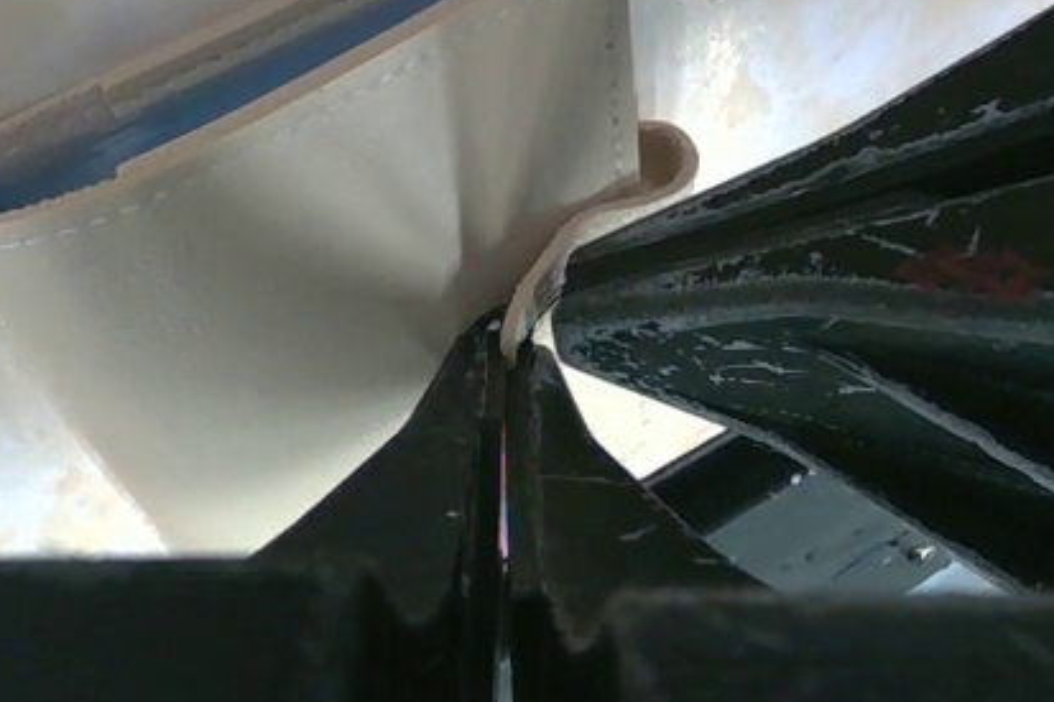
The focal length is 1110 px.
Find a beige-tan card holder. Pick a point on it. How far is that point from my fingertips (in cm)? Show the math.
Where the fingertips would meet: at (500, 373), depth ~ 14.9 cm
Beige-tan card holder: at (238, 228), depth ~ 11.5 cm
Ahead = object depth - fingertip depth = 11.5 - 14.9 = -3.4 cm
Right of the fingertips ~ -2.7 cm
Down from the fingertips ~ -1.9 cm
Total distance = sqrt(ahead**2 + right**2 + down**2) = sqrt((-3.4)**2 + (-2.7)**2 + (-1.9)**2) = 4.7 cm
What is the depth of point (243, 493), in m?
0.14
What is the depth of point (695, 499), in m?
0.26
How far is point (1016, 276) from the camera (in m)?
0.08
